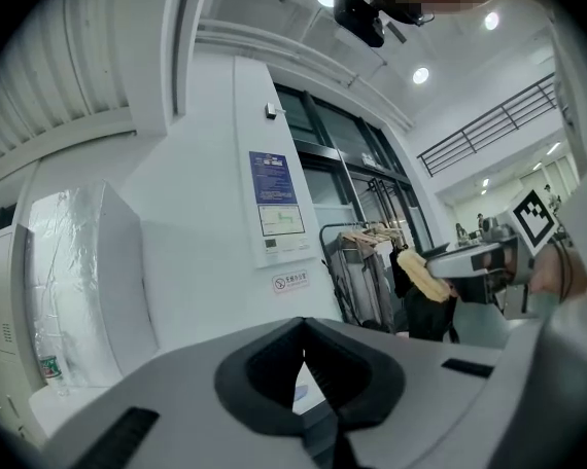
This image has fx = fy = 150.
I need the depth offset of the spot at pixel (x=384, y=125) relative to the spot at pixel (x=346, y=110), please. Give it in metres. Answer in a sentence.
The spot at pixel (x=384, y=125) is farther from the camera than the spot at pixel (x=346, y=110) by 0.52 m.

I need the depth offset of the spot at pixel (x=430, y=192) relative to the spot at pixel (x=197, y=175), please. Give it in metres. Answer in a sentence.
The spot at pixel (x=430, y=192) is farther from the camera than the spot at pixel (x=197, y=175) by 2.50 m.

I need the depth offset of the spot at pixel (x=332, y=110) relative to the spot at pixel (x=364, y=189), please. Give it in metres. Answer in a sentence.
The spot at pixel (x=332, y=110) is farther from the camera than the spot at pixel (x=364, y=189) by 0.75 m.

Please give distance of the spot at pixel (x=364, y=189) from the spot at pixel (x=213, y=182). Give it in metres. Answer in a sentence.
As the crow flies, the spot at pixel (x=364, y=189) to the spot at pixel (x=213, y=182) is 2.23 m.

